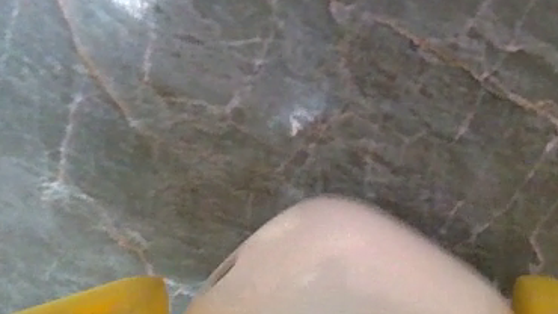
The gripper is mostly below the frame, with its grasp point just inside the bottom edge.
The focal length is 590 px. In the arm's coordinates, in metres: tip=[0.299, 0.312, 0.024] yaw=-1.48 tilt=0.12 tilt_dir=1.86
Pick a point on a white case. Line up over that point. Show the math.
White case: pixel (347, 307)
Spot straight below the gripper: (340, 304)
Error right in the image ~ 0.002 m
Error up in the image ~ 0.013 m
Image right, in the arm's axes = (cos(yaw), sin(yaw)) = (cos(-1.48), sin(-1.48)) = (0.091, -0.996)
Image up, in the arm's axes = (-sin(yaw), cos(yaw)) = (0.996, 0.091)
Move = error right * image right + error up * image up = 0.002 * (0.091, -0.996) + 0.013 * (0.996, 0.091) = (0.013, -0.001) m
Target = tip + move = (0.299, 0.312) + (0.013, -0.001) = (0.312, 0.311) m
Distance to move = sqrt(0.013**2 + (-0.001)**2) = 0.013 m
Lined up before moving (within 0.02 m)? 0.013 < 0.02, so yes
